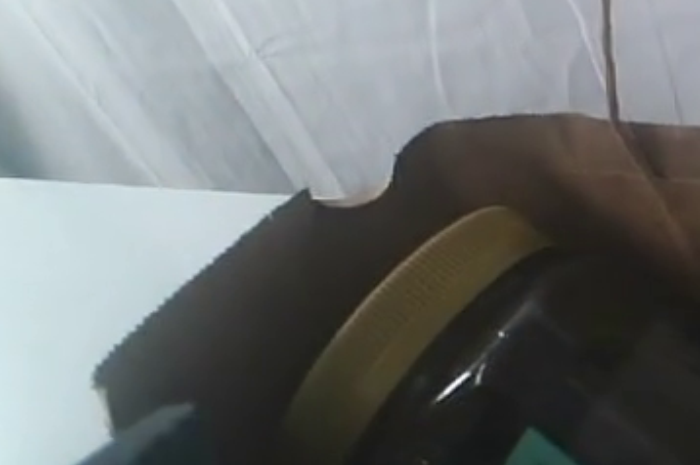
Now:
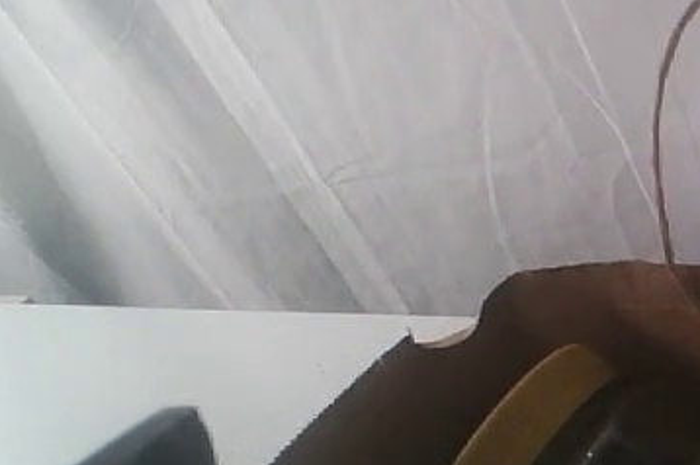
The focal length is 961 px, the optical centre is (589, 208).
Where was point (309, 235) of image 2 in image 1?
[242, 113]
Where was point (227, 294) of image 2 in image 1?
[156, 174]
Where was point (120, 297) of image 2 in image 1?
[42, 175]
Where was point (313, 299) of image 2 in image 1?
[247, 183]
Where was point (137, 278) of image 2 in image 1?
[60, 154]
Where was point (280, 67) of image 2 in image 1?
out of view
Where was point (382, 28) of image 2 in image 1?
out of view
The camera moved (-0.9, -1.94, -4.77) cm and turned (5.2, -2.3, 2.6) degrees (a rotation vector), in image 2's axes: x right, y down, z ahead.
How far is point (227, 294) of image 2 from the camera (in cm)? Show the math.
In image 1: (156, 174)
Lens distortion: small
With the camera's turn undone = (156, 174) rotated by (-5.2, 2.3, -2.6) degrees = (202, 280)
Disparity in x = 202 − 227 = -25 px
Pixels from centre = 202 − 589 = -387 px
Depth = (focal length × move right − pixels from centre × move ahead) ÷ disparity = (961 × (-0.9) − (-387) × (-4.77)) ÷ (-25) = (-864.9 − 1845.99) ÷ (-25) = -2710.89 ÷ (-25) = 108.4 cm
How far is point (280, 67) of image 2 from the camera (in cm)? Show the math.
In image 1: out of view, so can't triangulate
Estimated depth ≈ 81.0 cm
